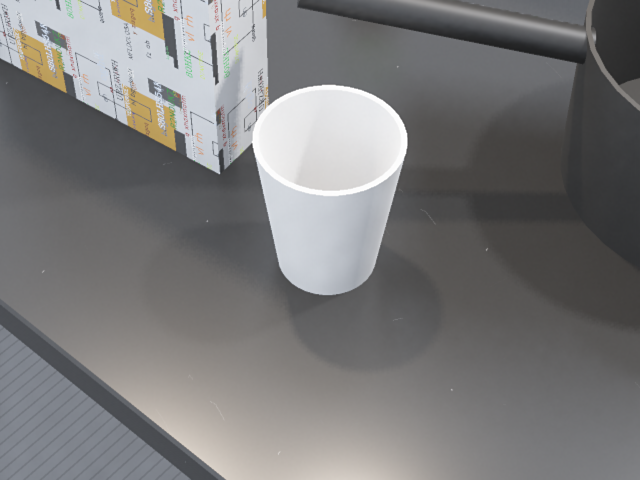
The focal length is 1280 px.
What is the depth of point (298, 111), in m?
0.730
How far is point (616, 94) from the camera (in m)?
0.708
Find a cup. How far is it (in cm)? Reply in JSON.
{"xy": [328, 158], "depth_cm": 75.8}
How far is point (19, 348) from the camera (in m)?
1.635
